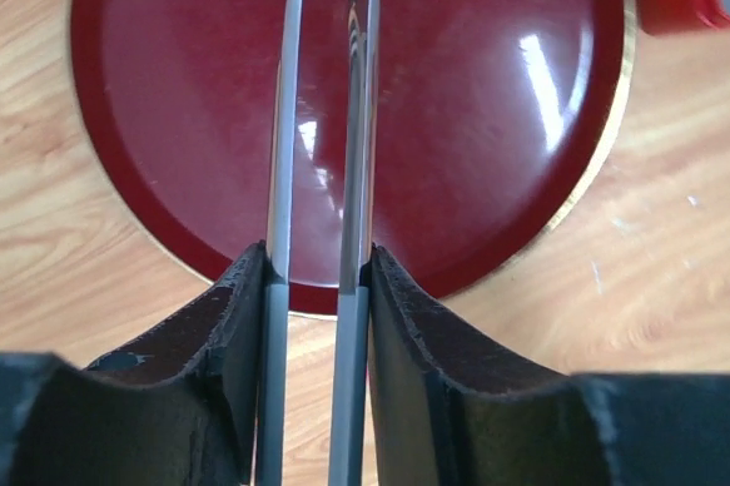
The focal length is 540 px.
The fingertips would draw level with the round dark red plate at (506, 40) after a forward move of 17.6 centimetres.
To reach the round dark red plate, the hand has to go right.
